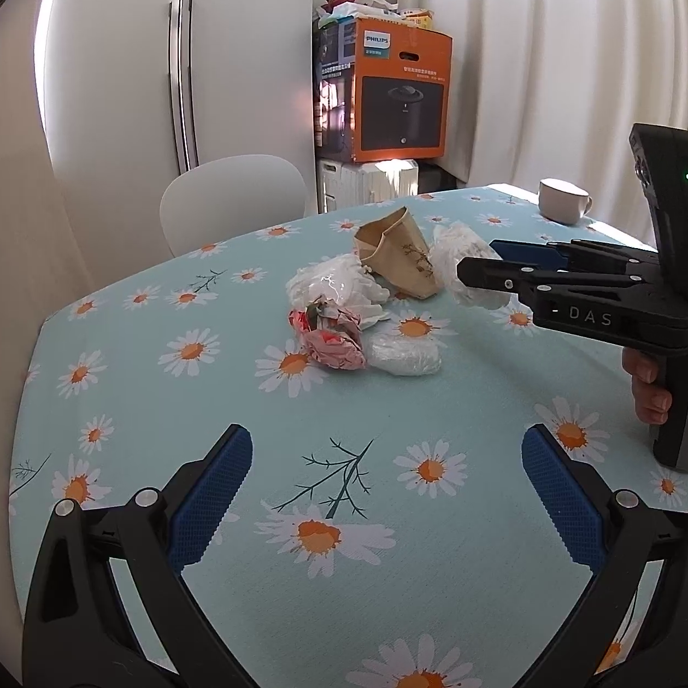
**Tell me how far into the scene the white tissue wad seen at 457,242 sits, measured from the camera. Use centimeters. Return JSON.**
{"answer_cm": 22.4}

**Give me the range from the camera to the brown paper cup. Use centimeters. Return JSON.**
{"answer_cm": 30.3}

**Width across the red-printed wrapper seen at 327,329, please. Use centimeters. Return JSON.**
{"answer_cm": 4.2}

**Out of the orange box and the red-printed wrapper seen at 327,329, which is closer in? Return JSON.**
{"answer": "red-printed wrapper"}

